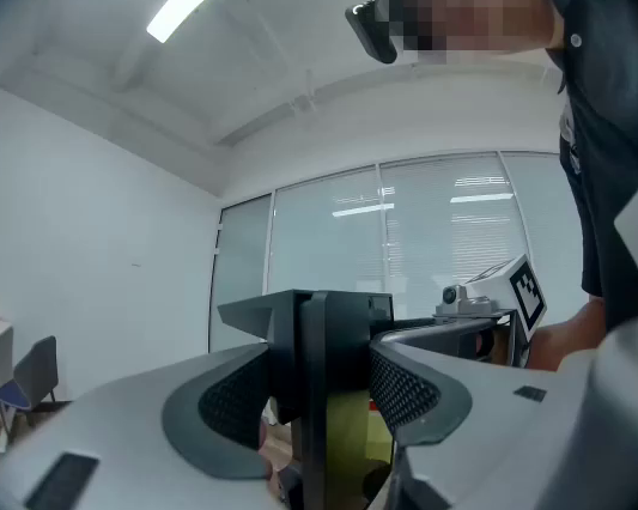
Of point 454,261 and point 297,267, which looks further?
point 297,267

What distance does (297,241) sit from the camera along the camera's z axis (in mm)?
1632

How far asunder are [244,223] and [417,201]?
178.8 centimetres

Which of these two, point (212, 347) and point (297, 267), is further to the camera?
point (212, 347)

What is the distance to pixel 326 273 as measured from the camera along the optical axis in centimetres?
145.4

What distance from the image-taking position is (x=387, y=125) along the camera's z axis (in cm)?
145.5

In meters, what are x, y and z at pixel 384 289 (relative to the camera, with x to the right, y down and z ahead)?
(0.461, 0.240, 1.213)

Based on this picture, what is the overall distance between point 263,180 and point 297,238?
931 mm

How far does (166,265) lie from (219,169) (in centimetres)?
162.0

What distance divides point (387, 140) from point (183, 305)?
8.912 feet

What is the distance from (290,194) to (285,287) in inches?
36.80

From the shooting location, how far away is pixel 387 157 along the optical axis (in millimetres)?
1391

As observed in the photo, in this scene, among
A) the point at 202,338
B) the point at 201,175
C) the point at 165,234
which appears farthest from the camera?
the point at 201,175

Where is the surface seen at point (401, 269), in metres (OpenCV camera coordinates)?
(0.574, 0.105, 1.190)

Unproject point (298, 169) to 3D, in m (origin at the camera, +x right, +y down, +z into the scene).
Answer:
(-0.214, -0.905, 1.790)

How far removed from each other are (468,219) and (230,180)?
108.59 inches

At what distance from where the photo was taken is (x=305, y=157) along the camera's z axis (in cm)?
178.3

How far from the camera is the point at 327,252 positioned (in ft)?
4.871

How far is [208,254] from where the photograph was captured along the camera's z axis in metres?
2.082

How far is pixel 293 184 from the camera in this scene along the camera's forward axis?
1779mm

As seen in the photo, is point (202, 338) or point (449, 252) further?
point (202, 338)

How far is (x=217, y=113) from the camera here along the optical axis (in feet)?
6.107

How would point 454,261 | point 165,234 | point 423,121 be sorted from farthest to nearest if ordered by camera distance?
point 165,234 → point 423,121 → point 454,261
